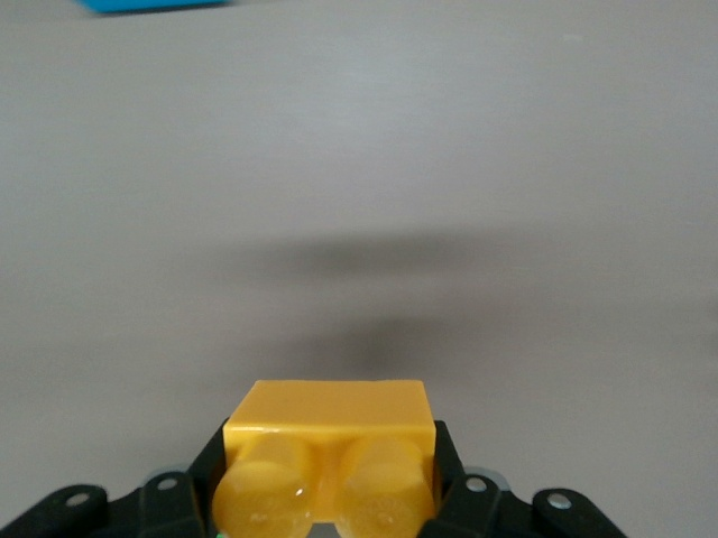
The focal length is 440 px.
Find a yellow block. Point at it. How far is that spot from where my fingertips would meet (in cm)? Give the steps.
Where the fingertips would meet: pixel (335, 438), depth: about 16.4 cm
Yellow block: pixel (320, 451), depth: about 13.0 cm
Ahead = object depth - fingertip depth = 13.0 - 16.4 = -3.4 cm
Right of the fingertips: about -0.2 cm
Down from the fingertips: about -0.9 cm
Total distance = sqrt(ahead^2 + right^2 + down^2) = sqrt((-3.4)^2 + (-0.2)^2 + (-0.9)^2) = 3.5 cm
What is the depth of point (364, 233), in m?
0.320
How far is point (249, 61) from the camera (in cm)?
29.4
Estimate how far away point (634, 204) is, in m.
0.312
